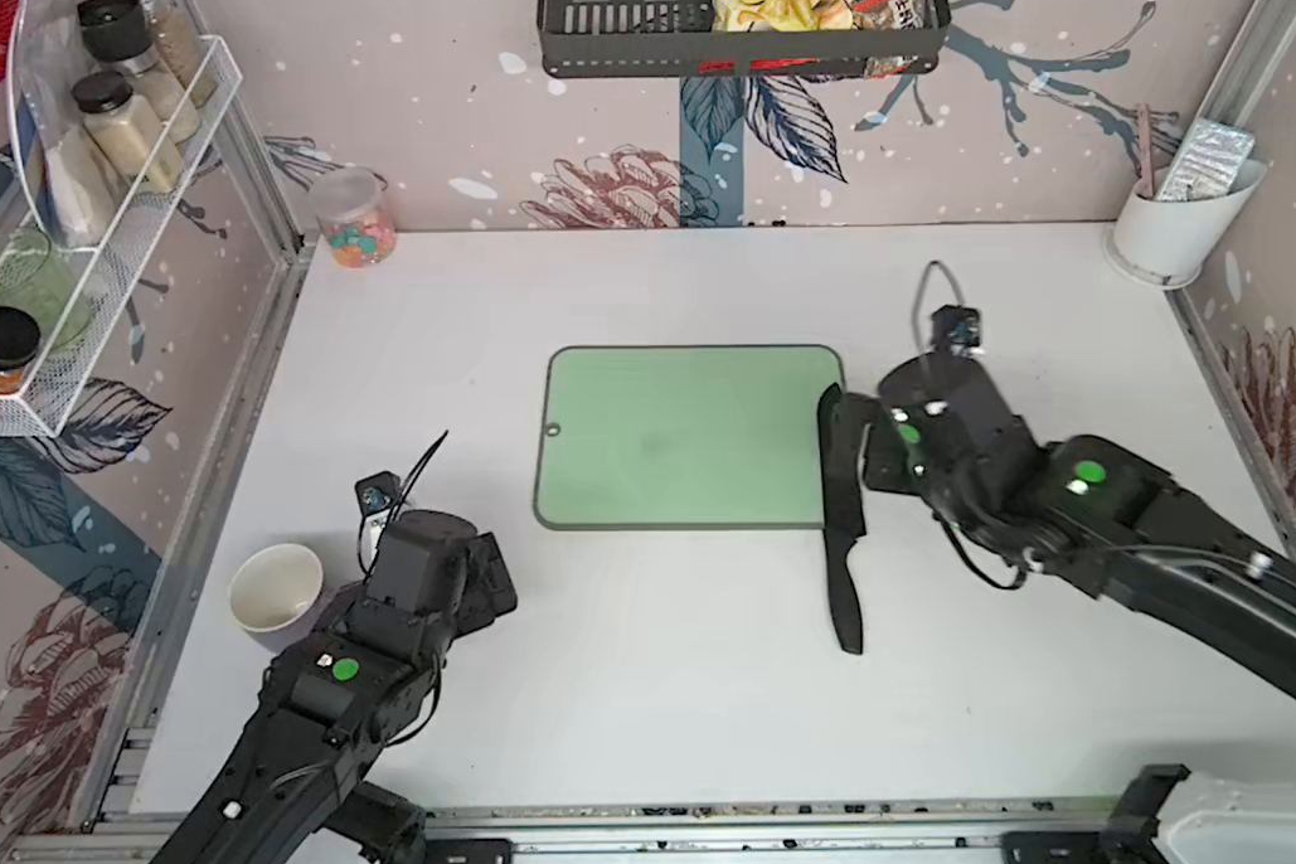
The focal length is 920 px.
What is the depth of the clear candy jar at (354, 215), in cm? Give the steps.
Edges: (344, 163), (364, 267)
Physical size ≈ 13.5 cm
Size in pixels = √((364 − 344)² + (267 − 163)²) = 106 px
Depth = focal length × physical size / size in pixels = 920 × 13.5 / 106 = 117.2 cm
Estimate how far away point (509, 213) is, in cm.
125.0
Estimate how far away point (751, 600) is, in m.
0.889
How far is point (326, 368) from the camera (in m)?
1.099
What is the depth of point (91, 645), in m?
0.874
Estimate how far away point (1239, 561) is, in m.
0.482
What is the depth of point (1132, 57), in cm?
110.6
